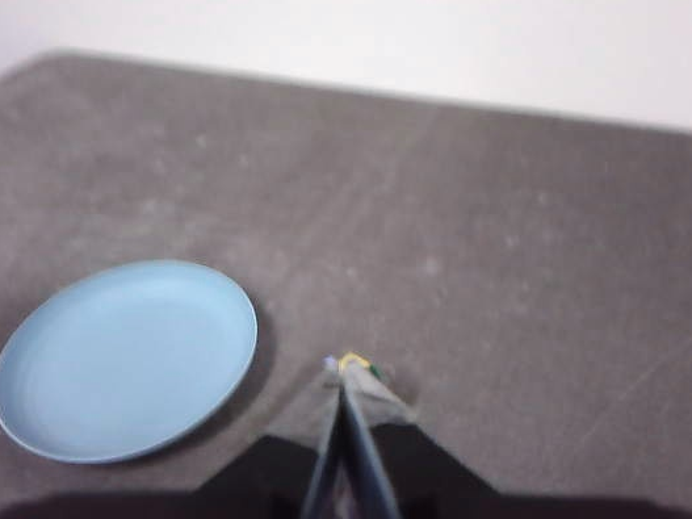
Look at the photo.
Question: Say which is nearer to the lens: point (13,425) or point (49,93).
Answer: Pretty sure it's point (13,425).

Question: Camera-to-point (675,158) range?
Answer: The camera is 666 millimetres from point (675,158).

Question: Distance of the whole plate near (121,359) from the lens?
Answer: Maybe 478 millimetres.

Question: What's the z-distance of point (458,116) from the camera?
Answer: 765 millimetres from the camera.

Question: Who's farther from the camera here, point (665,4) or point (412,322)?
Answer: Point (665,4), it's more distant.

